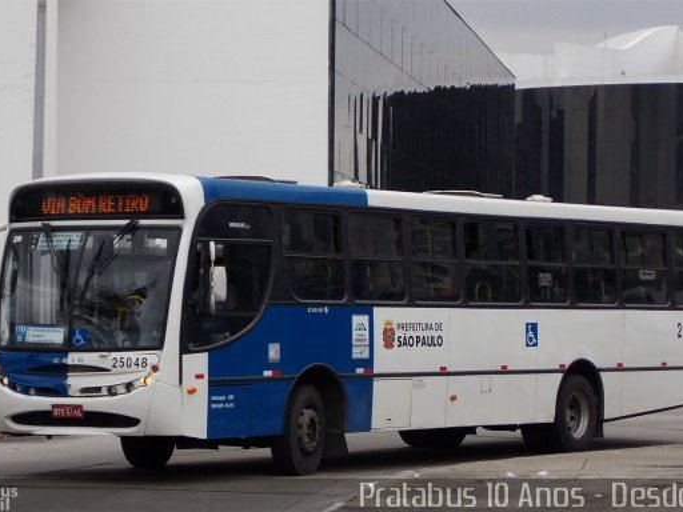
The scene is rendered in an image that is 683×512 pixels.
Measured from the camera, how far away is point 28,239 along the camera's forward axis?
15.4 m

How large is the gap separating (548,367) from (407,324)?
2749 millimetres

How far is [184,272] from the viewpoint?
14623 millimetres

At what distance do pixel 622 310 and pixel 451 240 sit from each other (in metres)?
3.36

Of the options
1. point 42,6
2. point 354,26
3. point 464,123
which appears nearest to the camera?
point 42,6

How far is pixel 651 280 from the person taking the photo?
2076 cm

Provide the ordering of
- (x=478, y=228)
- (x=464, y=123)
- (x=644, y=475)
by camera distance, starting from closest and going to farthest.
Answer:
(x=644, y=475) → (x=478, y=228) → (x=464, y=123)

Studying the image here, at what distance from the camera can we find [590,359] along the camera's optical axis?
1977 centimetres

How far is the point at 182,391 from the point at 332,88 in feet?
77.1

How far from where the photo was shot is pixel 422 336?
1740cm

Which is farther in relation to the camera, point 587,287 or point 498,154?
point 498,154

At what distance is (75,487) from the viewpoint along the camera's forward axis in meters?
14.6

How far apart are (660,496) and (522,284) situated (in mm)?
6281

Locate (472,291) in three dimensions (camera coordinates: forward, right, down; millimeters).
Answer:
(18181, 1506, 405)

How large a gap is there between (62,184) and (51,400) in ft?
7.06

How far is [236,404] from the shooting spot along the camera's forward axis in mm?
15012

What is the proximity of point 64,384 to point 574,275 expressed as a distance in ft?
24.6

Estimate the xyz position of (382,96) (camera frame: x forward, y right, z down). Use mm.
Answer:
(41746, 1071, -4195)

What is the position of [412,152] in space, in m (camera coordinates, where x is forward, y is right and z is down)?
(45.09, 2.03, -2.94)

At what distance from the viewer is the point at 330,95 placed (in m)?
37.2

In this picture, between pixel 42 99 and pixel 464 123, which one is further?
pixel 464 123

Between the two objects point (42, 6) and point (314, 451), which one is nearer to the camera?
point (314, 451)

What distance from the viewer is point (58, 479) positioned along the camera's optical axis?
15.4 m
